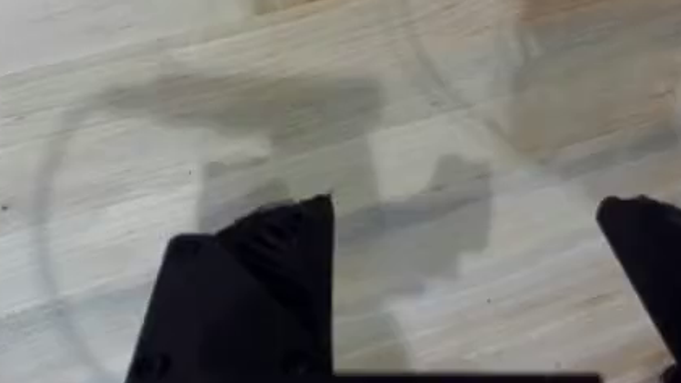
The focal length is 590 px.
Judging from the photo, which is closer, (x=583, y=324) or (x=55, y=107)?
(x=55, y=107)

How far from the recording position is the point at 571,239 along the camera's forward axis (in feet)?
1.379

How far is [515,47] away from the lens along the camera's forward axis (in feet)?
1.307

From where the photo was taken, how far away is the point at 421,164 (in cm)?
39.5

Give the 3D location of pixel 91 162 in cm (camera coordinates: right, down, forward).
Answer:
(-15.3, -1.8, 35.9)

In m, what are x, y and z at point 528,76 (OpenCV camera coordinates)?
(0.128, -0.079, 0.402)

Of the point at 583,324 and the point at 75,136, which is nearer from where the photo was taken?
the point at 75,136

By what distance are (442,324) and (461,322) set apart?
0.014m

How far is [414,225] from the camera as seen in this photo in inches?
15.71

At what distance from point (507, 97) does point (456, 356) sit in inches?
7.15

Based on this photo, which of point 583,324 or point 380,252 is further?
point 583,324

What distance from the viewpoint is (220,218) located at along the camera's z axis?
0.376m

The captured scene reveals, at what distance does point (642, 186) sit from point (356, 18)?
0.238 m

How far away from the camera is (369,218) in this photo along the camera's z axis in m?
0.393

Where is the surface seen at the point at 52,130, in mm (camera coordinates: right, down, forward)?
(-174, -37, 353)

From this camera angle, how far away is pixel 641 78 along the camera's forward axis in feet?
1.369

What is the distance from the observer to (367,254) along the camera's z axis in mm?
396

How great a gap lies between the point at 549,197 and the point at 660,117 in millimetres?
102

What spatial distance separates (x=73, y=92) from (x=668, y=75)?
0.403m

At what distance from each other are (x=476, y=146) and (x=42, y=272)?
289 mm

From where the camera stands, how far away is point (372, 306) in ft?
1.312
